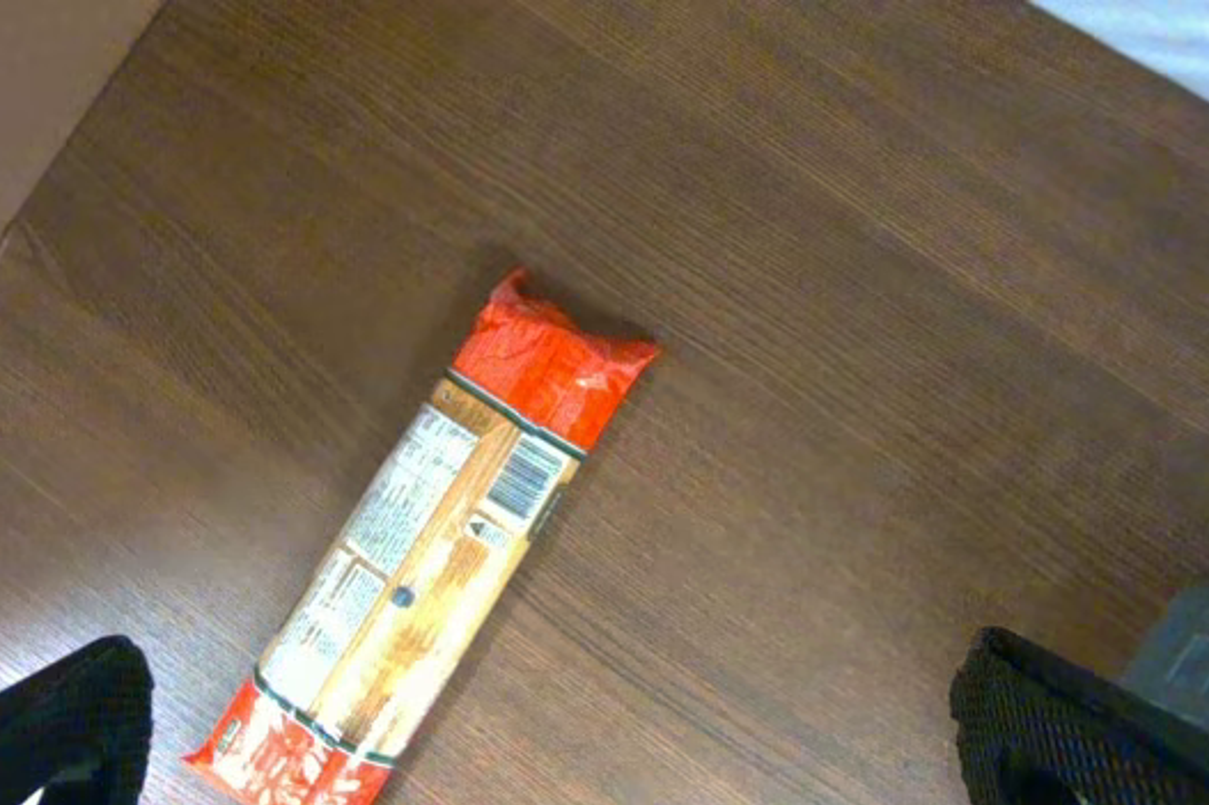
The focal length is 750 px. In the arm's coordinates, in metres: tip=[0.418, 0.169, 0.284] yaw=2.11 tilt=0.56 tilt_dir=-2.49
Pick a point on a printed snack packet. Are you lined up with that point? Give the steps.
Printed snack packet: at (313, 732)
Spot straight below the gripper: (618, 538)
Gap right in the picture ≈ -0.147 m
Gap up in the picture ≈ -0.094 m
Picture right, in the arm's axes = (cos(yaw), sin(yaw)) = (cos(2.11), sin(2.11)) = (-0.513, 0.858)
Picture up, in the arm's axes = (-sin(yaw), cos(yaw)) = (-0.858, -0.513)
Move = gap right × picture right + gap up × picture up = -0.147 × (-0.513, 0.858) + (-0.094) × (-0.858, -0.513) = (0.156, -0.078) m
New position = tip + move = (0.418, 0.169) + (0.156, -0.078) = (0.574, 0.091) m
Length of the move = √(0.156² + (-0.078)²) = 0.174 m
Lined up (within 0.02 m)? 0.174 ≥ 0.02, so no
